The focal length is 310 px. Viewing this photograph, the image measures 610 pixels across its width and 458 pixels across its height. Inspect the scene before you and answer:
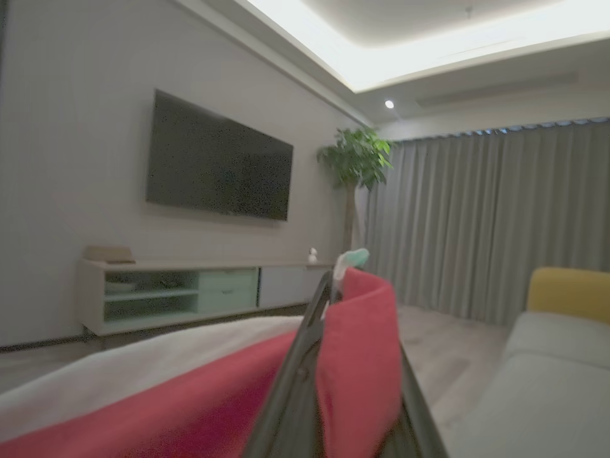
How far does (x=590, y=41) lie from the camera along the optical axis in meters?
2.119

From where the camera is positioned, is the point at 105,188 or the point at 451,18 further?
the point at 451,18

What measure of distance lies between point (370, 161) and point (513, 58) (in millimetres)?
1531

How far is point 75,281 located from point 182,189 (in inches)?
32.93

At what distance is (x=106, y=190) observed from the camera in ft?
6.774

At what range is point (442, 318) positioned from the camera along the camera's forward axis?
311.2 cm

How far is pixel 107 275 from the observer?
1834 mm

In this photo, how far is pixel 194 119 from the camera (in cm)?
234.5

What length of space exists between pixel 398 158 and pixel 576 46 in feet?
6.773

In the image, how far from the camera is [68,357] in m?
1.737

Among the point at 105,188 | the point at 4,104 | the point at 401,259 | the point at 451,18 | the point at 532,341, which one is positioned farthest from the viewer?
the point at 401,259

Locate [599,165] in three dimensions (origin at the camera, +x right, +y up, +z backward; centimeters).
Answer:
(270.1, 60.1, -257.5)

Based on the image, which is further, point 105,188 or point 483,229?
point 483,229

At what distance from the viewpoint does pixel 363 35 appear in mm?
2815

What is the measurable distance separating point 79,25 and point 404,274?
3529mm

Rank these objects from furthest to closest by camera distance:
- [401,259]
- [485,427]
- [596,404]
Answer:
[401,259] > [596,404] > [485,427]

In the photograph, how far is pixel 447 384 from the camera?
157.2 centimetres

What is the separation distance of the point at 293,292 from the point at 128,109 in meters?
1.732

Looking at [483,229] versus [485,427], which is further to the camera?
[483,229]

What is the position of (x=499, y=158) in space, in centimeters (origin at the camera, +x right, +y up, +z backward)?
(207.7, 76.7, -318.1)

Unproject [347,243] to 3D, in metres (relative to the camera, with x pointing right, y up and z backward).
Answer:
(0.476, -0.163, -3.502)

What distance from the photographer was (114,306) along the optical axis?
191.1cm

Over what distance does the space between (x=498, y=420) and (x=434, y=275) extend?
10.015 ft
